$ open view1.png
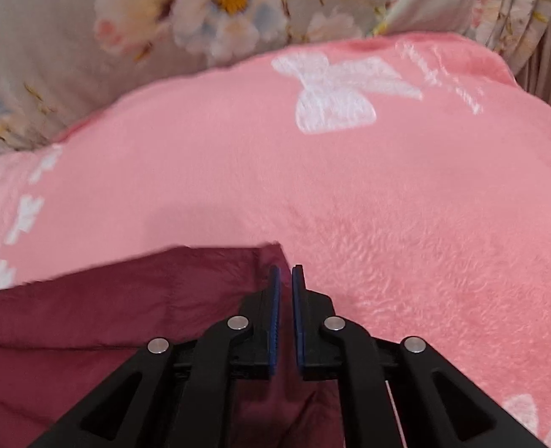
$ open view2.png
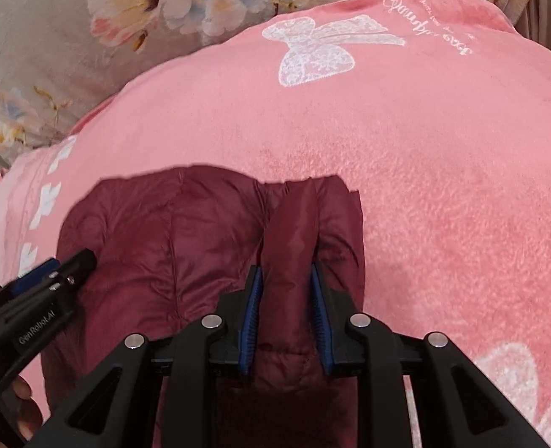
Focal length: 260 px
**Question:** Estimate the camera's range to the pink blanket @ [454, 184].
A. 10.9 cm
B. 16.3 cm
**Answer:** B

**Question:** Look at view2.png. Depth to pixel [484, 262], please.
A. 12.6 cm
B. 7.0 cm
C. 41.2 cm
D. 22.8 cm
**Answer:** A

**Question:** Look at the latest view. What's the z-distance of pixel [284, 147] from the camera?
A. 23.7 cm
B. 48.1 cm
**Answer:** A

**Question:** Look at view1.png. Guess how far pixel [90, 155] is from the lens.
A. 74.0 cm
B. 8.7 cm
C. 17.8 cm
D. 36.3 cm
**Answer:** D

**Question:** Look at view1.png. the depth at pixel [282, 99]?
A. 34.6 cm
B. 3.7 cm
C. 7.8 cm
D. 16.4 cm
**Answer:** A

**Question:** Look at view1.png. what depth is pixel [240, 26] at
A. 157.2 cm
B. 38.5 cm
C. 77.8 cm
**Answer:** B

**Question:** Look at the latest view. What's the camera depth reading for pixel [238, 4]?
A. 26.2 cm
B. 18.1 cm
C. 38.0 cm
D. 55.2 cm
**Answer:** C

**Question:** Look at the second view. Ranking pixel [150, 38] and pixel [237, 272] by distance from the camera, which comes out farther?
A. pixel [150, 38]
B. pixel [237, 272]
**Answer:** A

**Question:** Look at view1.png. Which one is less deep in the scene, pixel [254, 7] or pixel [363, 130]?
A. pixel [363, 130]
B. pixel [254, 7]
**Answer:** A

